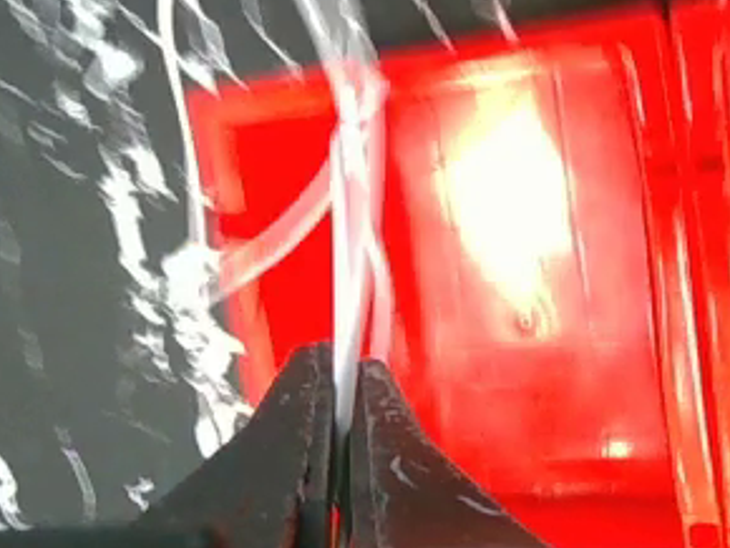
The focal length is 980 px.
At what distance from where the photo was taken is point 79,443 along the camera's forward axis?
407mm

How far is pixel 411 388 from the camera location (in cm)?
33.8

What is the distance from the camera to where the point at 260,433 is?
0.352 feet

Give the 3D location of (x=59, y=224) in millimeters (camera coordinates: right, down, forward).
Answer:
(-119, -19, 382)

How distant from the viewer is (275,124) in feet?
0.837

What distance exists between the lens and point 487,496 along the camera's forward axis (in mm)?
91

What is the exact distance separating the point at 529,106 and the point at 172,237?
0.142 metres

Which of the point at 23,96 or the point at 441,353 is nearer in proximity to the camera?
the point at 441,353

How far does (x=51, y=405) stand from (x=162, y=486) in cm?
33.6

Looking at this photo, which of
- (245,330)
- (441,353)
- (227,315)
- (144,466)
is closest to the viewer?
(245,330)

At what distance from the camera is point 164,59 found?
1.139 ft

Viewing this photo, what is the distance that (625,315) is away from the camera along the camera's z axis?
30.8 cm

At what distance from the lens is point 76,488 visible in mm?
413

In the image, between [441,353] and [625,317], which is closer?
[625,317]

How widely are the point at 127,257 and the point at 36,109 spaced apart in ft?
0.218

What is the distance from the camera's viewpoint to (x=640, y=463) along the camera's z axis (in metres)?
0.319

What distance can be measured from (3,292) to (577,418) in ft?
0.769

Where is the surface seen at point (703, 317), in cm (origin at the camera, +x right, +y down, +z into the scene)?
(7.7, 1.0, 22.4)

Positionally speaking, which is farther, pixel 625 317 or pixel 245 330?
pixel 625 317

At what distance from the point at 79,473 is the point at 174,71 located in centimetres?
17.6

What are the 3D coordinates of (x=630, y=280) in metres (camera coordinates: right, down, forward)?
(0.082, 0.002, 0.304)

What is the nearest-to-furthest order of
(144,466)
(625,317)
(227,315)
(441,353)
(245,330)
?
(245,330) → (625,317) → (441,353) → (227,315) → (144,466)

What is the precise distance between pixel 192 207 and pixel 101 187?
0.130 feet
